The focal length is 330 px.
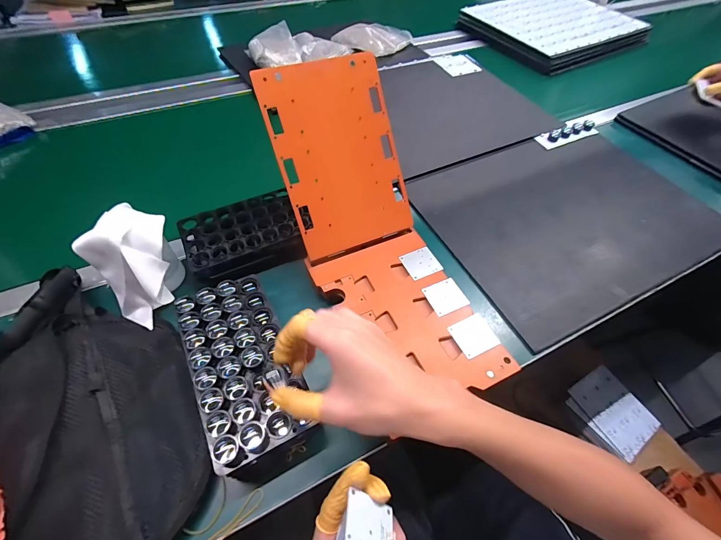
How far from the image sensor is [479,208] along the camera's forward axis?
1.851 ft

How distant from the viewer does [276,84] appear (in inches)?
15.34

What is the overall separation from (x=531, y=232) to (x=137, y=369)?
0.58 metres

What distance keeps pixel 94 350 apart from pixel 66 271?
11.8 centimetres

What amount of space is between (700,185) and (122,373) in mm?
1034

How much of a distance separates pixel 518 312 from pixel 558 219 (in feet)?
0.67

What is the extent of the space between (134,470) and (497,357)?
403 millimetres

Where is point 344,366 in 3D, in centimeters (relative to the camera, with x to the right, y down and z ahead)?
(-1.2, 7.3, 25.0)

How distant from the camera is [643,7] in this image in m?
1.16

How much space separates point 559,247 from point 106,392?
625 millimetres

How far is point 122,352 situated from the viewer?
389mm

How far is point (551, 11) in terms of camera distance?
1.03 meters

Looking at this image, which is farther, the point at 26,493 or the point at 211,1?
the point at 211,1

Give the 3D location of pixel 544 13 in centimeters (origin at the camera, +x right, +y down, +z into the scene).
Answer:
(56.5, -78.7, 101.7)

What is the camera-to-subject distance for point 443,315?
1.356 ft

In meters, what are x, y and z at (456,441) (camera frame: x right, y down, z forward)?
(0.074, 0.132, 0.254)

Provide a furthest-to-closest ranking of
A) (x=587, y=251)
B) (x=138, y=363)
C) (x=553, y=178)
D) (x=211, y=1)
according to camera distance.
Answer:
(x=211, y=1)
(x=553, y=178)
(x=587, y=251)
(x=138, y=363)

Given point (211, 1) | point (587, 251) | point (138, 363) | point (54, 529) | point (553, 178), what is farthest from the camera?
point (211, 1)

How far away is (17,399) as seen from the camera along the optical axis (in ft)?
1.13

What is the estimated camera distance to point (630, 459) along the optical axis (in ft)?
2.61

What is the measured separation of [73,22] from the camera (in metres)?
0.96

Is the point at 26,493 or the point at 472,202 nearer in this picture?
the point at 26,493
